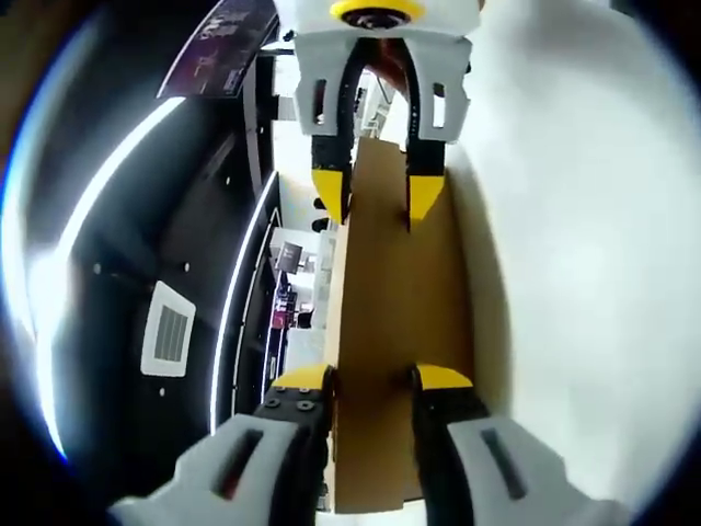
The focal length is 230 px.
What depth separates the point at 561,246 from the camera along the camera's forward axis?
8.5cm

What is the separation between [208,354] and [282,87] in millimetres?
5427

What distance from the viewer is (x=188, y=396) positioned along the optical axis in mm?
2167

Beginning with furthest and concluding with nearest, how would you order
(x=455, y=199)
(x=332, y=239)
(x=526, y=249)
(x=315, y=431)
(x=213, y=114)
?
1. (x=213, y=114)
2. (x=332, y=239)
3. (x=455, y=199)
4. (x=526, y=249)
5. (x=315, y=431)

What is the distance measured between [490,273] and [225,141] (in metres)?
3.99

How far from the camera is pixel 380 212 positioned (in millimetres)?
162

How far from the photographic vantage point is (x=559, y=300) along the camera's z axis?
0.08 meters

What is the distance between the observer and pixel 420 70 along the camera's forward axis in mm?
89

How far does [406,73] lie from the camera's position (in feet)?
0.31

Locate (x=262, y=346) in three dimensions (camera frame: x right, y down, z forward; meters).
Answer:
(-2.805, 2.180, 5.486)

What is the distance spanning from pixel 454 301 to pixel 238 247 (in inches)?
180.77

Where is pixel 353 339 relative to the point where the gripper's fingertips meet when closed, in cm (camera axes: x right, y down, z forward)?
(-0.5, -0.9, 0.2)

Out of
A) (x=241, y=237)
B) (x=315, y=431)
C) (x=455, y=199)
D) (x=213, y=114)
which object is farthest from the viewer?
(x=241, y=237)

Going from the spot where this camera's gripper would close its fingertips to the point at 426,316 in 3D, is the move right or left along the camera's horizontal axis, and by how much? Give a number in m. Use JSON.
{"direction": "right", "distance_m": 0.041}

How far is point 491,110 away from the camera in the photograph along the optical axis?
0.14 m

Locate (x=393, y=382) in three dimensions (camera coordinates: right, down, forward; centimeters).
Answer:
(1.6, 6.8, 12.1)

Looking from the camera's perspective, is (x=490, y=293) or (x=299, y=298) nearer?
(x=490, y=293)

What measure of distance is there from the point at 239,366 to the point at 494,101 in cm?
554.3

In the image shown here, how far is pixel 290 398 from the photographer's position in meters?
0.08

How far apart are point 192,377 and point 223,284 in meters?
1.75

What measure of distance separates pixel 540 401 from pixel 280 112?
5.80 metres

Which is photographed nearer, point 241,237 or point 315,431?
point 315,431

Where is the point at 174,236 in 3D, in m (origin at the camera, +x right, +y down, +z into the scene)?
(-2.260, -0.347, 2.002)

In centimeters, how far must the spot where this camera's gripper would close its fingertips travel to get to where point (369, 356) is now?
0.4

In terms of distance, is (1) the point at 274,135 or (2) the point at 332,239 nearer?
(2) the point at 332,239

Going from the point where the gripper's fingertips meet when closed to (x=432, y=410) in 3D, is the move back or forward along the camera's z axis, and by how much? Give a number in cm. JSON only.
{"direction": "back", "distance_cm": 5.3}

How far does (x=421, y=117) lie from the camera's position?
10.8 centimetres
